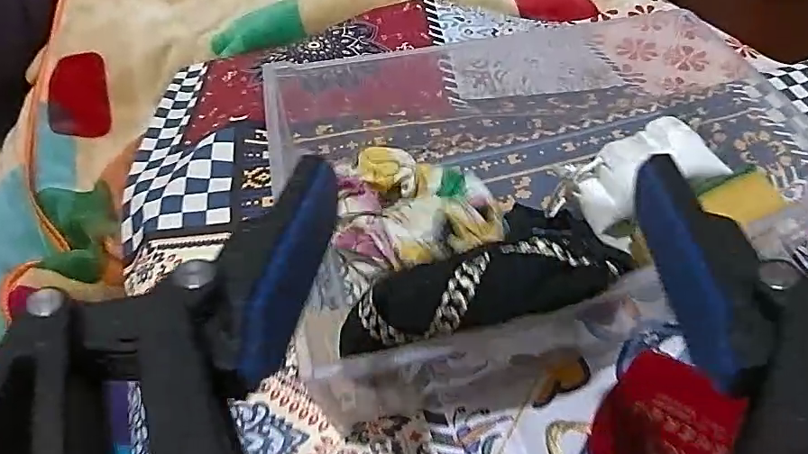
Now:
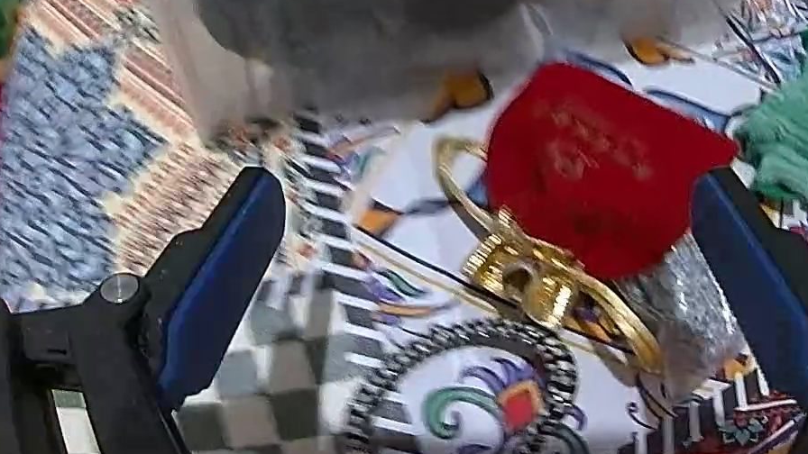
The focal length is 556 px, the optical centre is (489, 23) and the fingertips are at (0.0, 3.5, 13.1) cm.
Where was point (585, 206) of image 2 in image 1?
out of view
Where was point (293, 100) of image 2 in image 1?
[420, 399]
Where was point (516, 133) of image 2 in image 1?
[615, 421]
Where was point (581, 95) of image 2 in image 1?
[669, 392]
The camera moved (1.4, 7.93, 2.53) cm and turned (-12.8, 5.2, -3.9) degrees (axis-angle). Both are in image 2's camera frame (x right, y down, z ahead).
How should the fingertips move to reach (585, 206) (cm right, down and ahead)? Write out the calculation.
Same point in image 1: out of view, so can't triangulate
Depth by eye ≈ 14.4 cm
Right of the camera ≈ 2.6 cm
Down from the camera ≈ 5.0 cm
From the fingertips = (right, down, depth) − fingertips = (2.6, 5.0, 14.4) − (0.0, 3.5, 13.1) = (2.6, 1.5, 1.3) cm
Between the fingers? maybe
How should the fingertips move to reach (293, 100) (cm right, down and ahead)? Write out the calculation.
Same point in image 1: (420, 399)
Lens distortion: too large to triangulate
Depth by eye ≈ 18.5 cm
Right of the camera ≈ -6.9 cm
Down from the camera ≈ 2.7 cm
From the fingertips = (right, down, depth) − fingertips = (-6.9, 2.7, 18.5) − (0.0, 3.5, 13.1) = (-6.9, -0.8, 5.4) cm
Between the fingers? no
